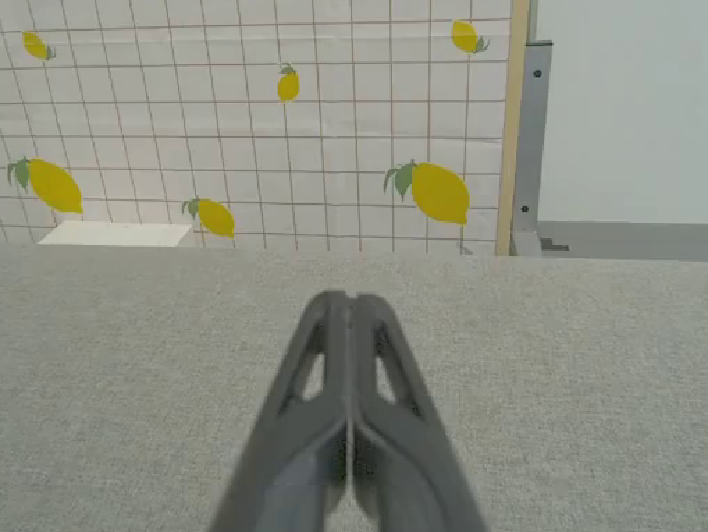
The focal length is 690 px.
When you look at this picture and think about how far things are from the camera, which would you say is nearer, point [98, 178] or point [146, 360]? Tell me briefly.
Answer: From the camera's viewpoint, the closer of point [98, 178] and point [146, 360] is point [146, 360].
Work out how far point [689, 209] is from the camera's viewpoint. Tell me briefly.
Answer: The distance between the lens and point [689, 209] is 1.111 m.
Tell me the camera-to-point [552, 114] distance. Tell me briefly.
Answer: The camera is separated from point [552, 114] by 1.066 m.
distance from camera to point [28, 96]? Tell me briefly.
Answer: The range from the camera to point [28, 96] is 0.981 m.
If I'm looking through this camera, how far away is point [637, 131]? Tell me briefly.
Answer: The depth of point [637, 131] is 1.061 m.
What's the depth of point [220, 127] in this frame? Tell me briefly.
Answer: Point [220, 127] appears at a camera distance of 0.961 m.
